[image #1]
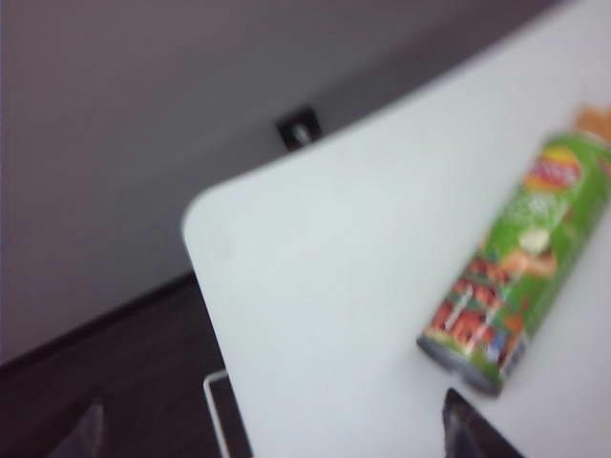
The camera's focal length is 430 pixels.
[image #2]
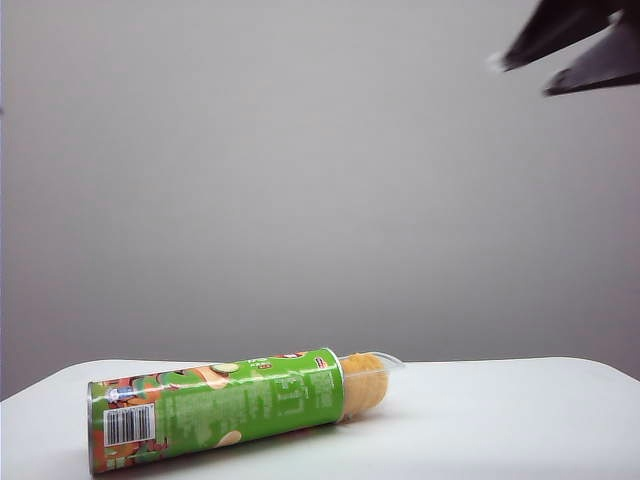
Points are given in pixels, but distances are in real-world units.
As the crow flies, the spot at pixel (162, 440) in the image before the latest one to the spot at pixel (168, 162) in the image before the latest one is 28.2 inches.
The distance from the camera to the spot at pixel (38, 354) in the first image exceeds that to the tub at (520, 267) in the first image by 37.0 inches.
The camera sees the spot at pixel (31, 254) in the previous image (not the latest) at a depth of 36.0 inches.
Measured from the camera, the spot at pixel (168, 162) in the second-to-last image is 34.2 inches away.
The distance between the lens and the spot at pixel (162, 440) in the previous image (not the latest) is 43.5 inches.
